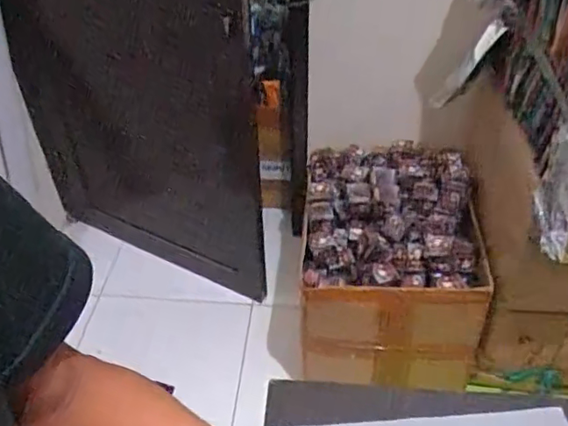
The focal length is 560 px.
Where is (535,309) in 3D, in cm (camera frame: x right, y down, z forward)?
(60.4, 23.3, 135.6)

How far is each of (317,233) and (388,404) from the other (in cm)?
69.0

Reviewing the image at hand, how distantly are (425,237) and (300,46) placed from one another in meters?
0.70

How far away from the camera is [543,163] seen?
1057 millimetres

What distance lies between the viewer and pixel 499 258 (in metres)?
1.43

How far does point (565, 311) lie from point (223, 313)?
3.237 ft

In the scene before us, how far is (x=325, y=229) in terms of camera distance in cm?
140.2

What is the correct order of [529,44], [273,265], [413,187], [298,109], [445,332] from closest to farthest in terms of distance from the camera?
[529,44] → [445,332] → [413,187] → [298,109] → [273,265]

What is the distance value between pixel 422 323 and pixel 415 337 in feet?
0.17

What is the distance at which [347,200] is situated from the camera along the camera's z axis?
58.07 inches

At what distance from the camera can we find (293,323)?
1766 millimetres

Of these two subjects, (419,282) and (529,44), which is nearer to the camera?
(529,44)

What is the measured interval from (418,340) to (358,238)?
286 millimetres

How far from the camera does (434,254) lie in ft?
4.32

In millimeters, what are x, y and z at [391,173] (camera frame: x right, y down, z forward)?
(294, -109, 1545)

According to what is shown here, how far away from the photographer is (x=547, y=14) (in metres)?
1.09

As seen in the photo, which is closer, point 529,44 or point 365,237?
point 529,44

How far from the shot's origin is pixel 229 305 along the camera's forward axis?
180.6cm

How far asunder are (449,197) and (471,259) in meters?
0.18

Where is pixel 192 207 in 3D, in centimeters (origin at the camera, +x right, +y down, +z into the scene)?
(-31.2, -1.9, 192.1)

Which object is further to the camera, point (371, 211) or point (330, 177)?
point (330, 177)

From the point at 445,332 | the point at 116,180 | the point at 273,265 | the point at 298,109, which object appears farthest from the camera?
the point at 273,265

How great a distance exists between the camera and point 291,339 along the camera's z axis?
172.2 cm
